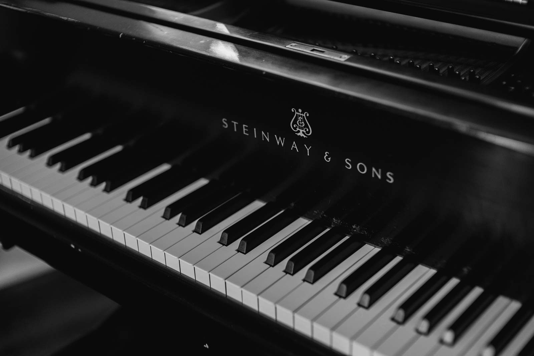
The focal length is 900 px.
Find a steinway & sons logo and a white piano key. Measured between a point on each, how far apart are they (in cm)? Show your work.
Steinway & sons logo: at (305, 132), depth ≈ 93.7 cm
White piano key: at (193, 238), depth ≈ 97.1 cm
Difference across the image ≈ 16.5 cm
Depth difference = 97.1 - 93.7 = 3.4 cm
Straight-line distance = √(difference across the image² + depth difference²) = √(16.5² + 3.4²) = 16.8 cm
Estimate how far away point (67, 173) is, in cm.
111.1
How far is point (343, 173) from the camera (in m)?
0.929
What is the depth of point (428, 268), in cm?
90.7
